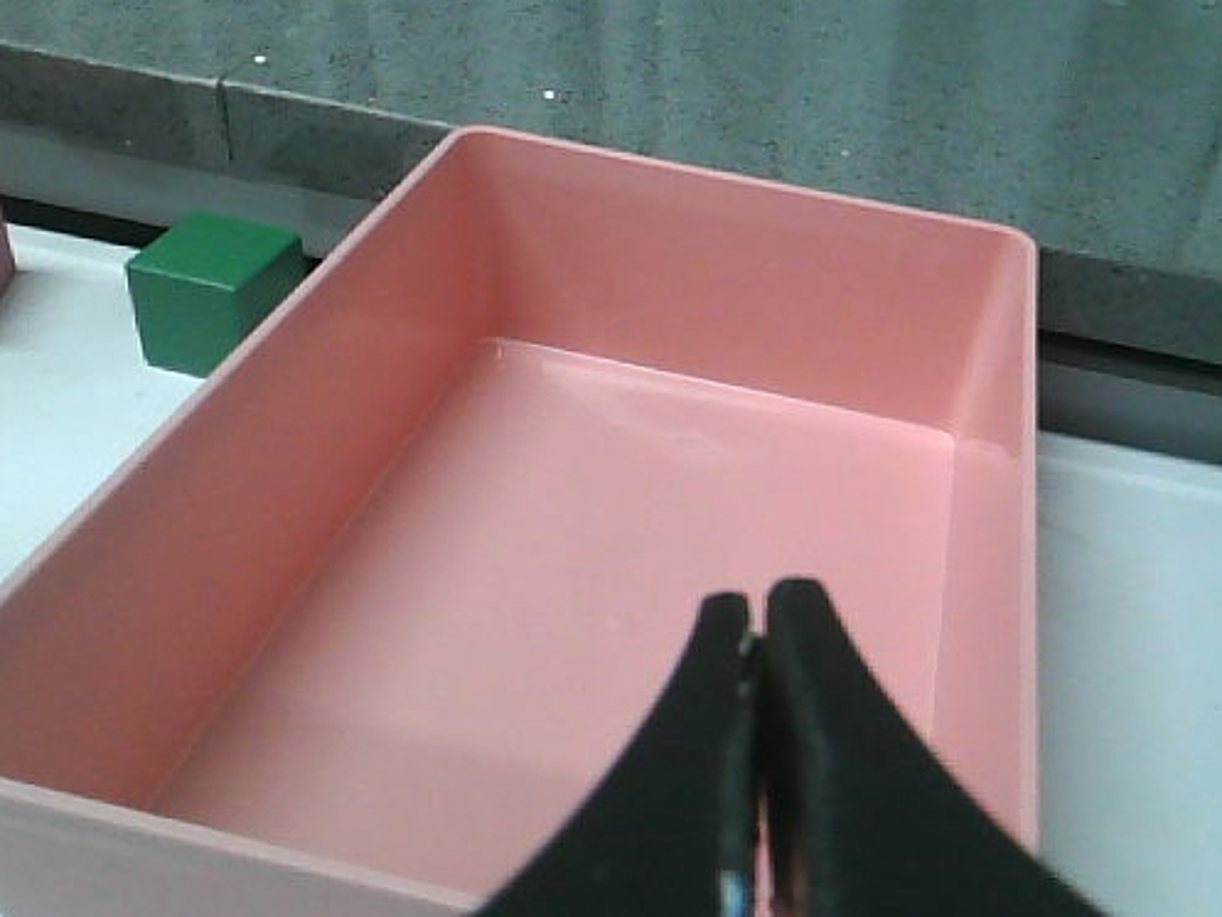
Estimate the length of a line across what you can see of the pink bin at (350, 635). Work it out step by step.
Physical size ≈ 25.4 cm
Opposite edges: (43, 548), (1031, 548)
Apparent size = 1031 - 43 = 988 px
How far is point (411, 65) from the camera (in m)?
0.56
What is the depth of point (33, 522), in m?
0.44
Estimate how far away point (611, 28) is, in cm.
63.4
